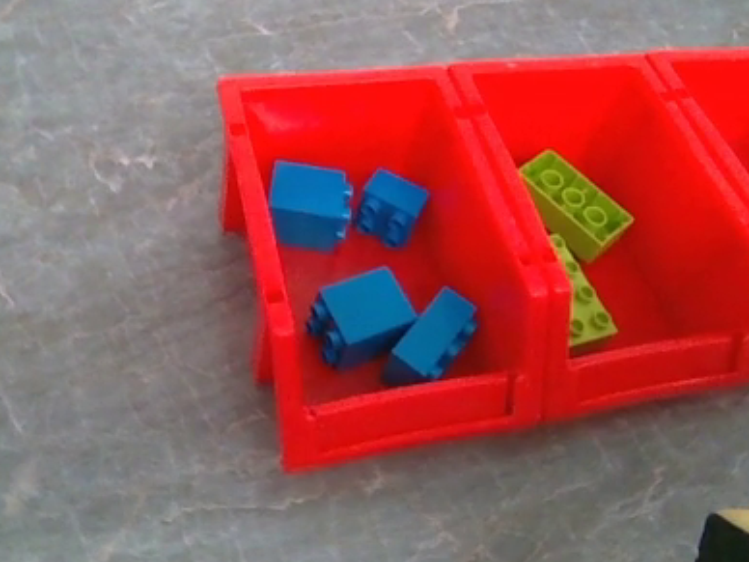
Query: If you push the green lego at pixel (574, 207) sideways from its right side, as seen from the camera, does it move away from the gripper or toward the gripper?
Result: Toward the gripper
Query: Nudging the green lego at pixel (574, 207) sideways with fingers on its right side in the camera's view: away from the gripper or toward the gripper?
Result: Toward the gripper
